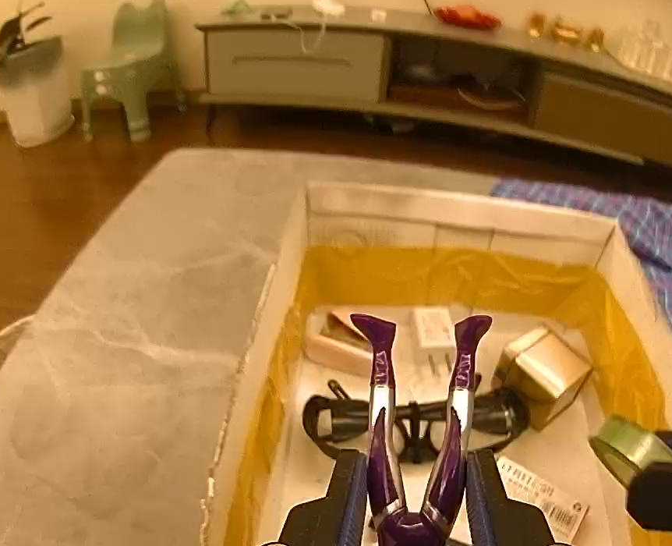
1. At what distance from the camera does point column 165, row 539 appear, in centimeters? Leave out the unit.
24.8
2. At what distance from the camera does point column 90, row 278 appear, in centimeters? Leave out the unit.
43.2
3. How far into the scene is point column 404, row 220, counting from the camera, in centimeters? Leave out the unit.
31.8
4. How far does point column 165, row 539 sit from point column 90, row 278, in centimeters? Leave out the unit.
27.6
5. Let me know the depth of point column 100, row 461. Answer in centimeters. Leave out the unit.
28.7
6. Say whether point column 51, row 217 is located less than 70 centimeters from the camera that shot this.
no
